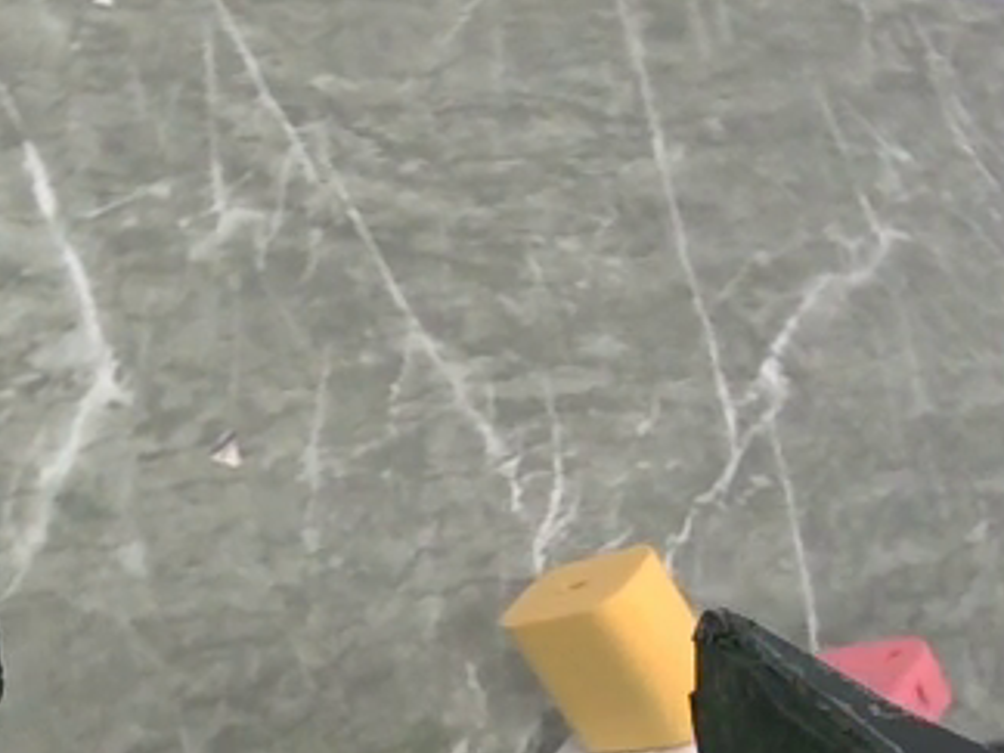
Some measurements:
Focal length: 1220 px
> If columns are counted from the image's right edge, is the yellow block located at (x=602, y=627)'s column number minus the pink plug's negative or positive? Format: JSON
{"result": "positive"}
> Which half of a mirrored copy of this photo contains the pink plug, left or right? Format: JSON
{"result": "left"}
